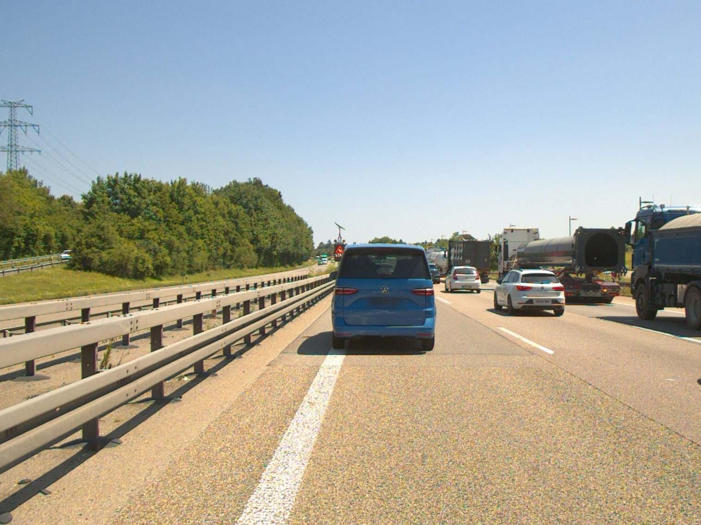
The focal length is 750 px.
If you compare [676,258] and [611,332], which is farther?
[676,258]

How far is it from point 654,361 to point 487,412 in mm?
5310

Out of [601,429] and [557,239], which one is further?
[557,239]

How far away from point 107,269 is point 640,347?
73.8 meters

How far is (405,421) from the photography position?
7314mm

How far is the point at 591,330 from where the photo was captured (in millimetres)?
17571

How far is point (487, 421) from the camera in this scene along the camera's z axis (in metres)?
7.34

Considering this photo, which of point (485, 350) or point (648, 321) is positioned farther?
point (648, 321)

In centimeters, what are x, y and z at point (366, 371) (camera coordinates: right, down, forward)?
(23, 150, 1087)

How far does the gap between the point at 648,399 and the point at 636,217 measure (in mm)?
15913

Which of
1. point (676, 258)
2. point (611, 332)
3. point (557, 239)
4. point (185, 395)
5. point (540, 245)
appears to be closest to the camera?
point (185, 395)

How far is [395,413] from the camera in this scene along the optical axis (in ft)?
25.3

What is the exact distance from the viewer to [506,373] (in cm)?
1053

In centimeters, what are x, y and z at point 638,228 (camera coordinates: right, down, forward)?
(912, -104, 2326)

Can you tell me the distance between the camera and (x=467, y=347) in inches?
534

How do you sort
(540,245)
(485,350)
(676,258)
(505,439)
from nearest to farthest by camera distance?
(505,439), (485,350), (676,258), (540,245)

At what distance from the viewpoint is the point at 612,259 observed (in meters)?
32.6

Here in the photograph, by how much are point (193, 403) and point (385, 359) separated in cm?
451

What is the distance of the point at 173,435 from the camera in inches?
270

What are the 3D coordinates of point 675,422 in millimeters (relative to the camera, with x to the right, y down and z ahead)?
(3195, 1503, 7204)

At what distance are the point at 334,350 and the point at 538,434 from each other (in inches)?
271

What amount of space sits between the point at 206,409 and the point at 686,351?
926 centimetres

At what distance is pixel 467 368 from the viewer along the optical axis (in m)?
11.2
